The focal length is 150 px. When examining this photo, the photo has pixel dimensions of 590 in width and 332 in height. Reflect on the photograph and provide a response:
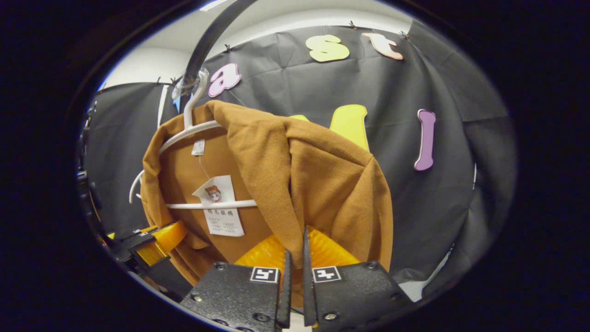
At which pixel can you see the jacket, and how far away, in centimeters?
[322,175], 12.4 centimeters

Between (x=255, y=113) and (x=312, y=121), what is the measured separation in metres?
0.433

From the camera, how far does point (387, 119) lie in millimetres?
461

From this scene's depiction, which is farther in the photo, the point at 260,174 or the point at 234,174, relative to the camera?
the point at 234,174

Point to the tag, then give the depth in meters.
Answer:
[226, 225], 0.151 meters

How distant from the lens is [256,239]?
0.150 meters

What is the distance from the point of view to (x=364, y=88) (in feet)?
1.525

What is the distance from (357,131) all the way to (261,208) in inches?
19.42

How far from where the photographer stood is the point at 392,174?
0.489 meters

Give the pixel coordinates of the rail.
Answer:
(207, 36)

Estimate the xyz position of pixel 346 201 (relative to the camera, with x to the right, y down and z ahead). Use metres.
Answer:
(0.047, 0.033, 0.128)

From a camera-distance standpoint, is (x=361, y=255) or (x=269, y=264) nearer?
(x=269, y=264)

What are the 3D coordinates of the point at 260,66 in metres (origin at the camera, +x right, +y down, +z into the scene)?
(-0.168, -0.551, 0.523)

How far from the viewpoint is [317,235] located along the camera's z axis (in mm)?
113

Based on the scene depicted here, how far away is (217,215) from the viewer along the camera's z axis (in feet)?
0.494

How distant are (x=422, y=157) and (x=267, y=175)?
643 mm

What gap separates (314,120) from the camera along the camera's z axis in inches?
20.24

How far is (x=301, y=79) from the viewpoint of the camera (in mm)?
509

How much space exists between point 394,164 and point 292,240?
54.6 centimetres

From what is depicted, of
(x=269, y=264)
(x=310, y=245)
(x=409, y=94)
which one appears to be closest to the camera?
(x=269, y=264)
